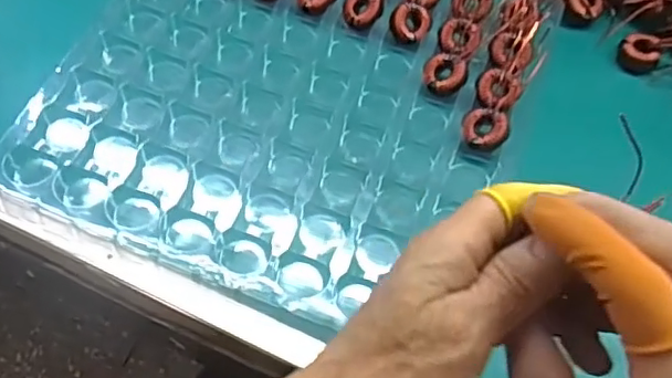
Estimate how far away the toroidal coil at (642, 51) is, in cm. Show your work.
Endpoints: (616, 53), (663, 53)
True size ≈ 3.1 cm
Size in pixels = 663 − 616 = 47 px
Focal length ≈ 630 px
Distance = focal length × true size ÷ size in pixels = 630 × 3.1 ÷ 47 = 41.6 cm
